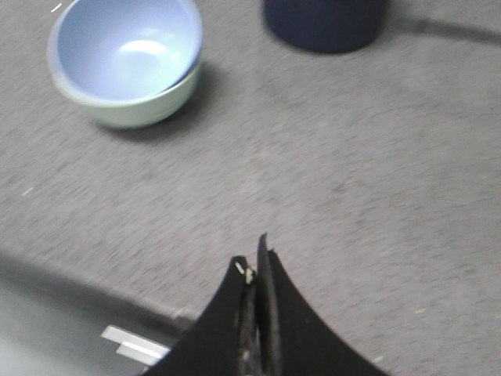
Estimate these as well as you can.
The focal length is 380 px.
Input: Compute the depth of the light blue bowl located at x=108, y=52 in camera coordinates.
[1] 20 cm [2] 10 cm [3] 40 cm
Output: 3
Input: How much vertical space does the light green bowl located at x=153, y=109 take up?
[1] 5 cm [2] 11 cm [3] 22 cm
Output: 1
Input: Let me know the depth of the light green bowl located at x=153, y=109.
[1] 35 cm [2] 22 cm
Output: 1
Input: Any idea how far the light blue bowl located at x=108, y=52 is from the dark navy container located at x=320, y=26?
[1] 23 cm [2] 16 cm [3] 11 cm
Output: 1
